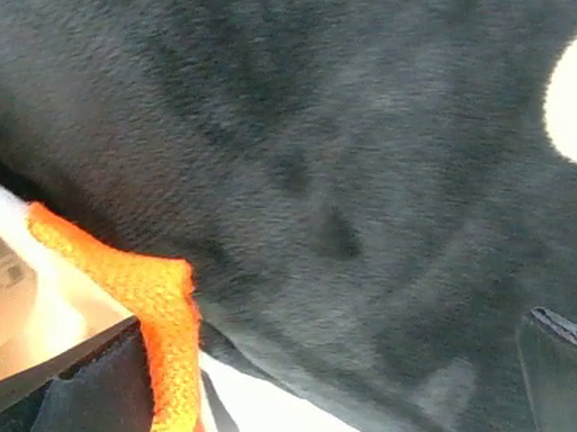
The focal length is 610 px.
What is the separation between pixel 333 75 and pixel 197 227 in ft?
0.218

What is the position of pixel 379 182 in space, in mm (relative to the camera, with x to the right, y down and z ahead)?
(24, -9, 162)

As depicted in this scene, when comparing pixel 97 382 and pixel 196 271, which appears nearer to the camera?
pixel 97 382

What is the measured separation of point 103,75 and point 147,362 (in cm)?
7.5

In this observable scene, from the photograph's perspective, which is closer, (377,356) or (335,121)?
(335,121)

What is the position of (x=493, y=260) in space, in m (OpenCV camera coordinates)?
(0.058, 0.013, 0.168)

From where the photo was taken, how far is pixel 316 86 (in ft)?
0.501

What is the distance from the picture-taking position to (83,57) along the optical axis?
163mm

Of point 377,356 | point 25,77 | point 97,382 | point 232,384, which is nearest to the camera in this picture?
point 97,382

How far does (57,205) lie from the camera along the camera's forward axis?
21.8 centimetres

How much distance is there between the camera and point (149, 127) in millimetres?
170

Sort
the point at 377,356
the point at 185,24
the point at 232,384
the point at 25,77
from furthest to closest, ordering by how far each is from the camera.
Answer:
the point at 232,384, the point at 377,356, the point at 25,77, the point at 185,24

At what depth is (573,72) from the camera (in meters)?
0.146

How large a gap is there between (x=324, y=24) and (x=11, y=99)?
0.312 feet

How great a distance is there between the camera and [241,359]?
1.010 ft

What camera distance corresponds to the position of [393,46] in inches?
5.76

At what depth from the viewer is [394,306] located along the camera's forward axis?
18.4cm

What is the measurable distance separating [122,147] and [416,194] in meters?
0.083

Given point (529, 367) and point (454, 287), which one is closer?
point (529, 367)

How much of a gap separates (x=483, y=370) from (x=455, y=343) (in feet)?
0.051

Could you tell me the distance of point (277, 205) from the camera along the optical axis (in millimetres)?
173

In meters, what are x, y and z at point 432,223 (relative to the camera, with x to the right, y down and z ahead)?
(0.039, 0.002, 0.165)
